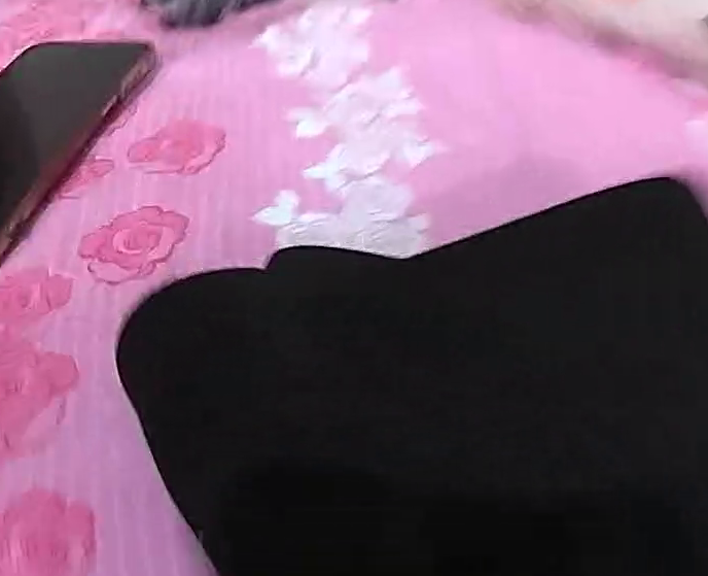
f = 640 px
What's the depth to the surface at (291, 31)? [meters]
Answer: About 0.330 m.
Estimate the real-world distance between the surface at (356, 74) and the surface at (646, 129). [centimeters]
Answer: About 15.3 cm, straight-line.
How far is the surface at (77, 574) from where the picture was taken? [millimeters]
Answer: 142 mm from the camera.
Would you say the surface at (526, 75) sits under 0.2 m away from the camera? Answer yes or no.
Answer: no
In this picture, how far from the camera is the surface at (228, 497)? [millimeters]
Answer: Its depth is about 135 mm.
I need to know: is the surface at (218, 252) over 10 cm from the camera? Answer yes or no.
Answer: yes
